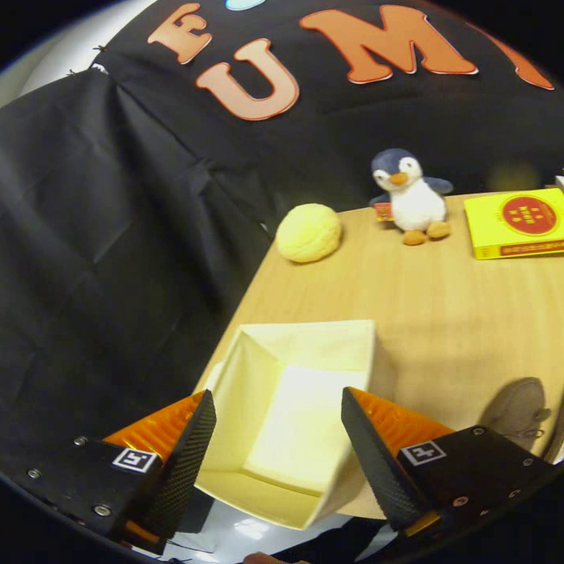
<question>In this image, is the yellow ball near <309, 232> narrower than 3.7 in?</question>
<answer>no</answer>
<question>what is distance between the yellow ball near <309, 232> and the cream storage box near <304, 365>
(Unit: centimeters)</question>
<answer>34.9 cm</answer>
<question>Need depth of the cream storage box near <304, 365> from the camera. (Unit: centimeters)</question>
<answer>43.4 cm</answer>
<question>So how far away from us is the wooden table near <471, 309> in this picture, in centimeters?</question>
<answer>35.4 cm</answer>
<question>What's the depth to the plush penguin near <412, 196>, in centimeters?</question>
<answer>47.2 cm</answer>
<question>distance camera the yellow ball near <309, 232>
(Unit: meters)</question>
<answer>0.601 m</answer>
